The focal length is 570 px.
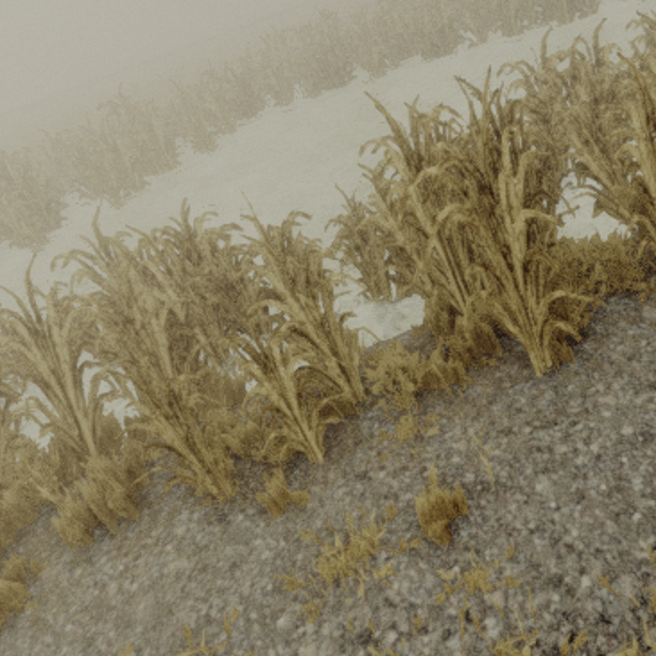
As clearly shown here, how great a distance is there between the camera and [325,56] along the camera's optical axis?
1529cm

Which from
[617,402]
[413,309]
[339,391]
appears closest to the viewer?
[617,402]

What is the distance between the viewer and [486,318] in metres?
4.39

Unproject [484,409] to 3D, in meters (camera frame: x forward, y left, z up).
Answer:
(4.02, -1.10, -0.55)

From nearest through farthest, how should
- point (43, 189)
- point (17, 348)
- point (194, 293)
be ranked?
point (17, 348)
point (194, 293)
point (43, 189)

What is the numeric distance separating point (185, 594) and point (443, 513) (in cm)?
166

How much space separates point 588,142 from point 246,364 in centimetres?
415

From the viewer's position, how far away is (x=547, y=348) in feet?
13.1

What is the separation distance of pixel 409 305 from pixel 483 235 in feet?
11.3

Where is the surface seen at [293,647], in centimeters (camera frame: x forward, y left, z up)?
(336, 15, -162)

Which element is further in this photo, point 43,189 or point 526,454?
point 43,189

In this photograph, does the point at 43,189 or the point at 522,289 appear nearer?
the point at 522,289

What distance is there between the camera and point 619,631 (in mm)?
2691

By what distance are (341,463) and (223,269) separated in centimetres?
287

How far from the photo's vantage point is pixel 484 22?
15.2m

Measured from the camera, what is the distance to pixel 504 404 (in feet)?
13.1

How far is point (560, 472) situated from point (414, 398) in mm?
1149

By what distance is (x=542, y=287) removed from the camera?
382 cm

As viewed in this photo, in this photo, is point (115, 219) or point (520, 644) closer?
point (520, 644)

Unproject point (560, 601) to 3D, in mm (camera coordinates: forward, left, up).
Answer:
(2914, -1138, -1298)

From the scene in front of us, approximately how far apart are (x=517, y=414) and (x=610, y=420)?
60 centimetres

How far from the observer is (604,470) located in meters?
3.29

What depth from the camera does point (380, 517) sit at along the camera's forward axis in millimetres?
3732
